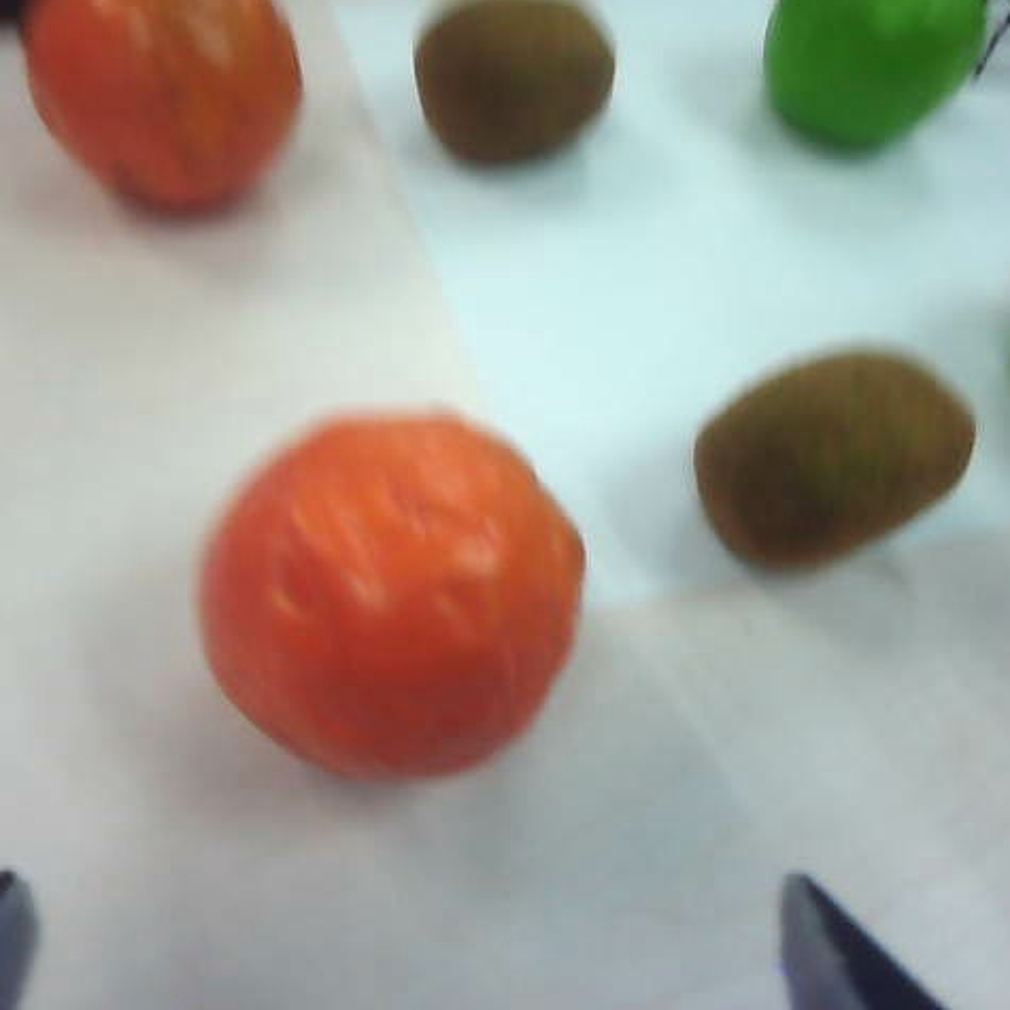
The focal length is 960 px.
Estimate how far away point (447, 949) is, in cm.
19.2
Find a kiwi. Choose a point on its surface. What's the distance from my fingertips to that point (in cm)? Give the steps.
Where the fingertips would meet: at (400, 889), depth ~ 9.5 cm
Kiwi: at (851, 441), depth ~ 22.5 cm
Ahead = object depth - fingertip depth = 22.5 - 9.5 = 13.0 cm
Right of the fingertips ~ 9.2 cm
Down from the fingertips ~ -5.2 cm
Straight-line distance = sqrt(ahead**2 + right**2 + down**2) = sqrt(13.0**2 + 9.2**2 + (-5.2)**2) = 16.8 cm
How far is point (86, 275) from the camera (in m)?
0.28
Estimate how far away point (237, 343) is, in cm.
27.8
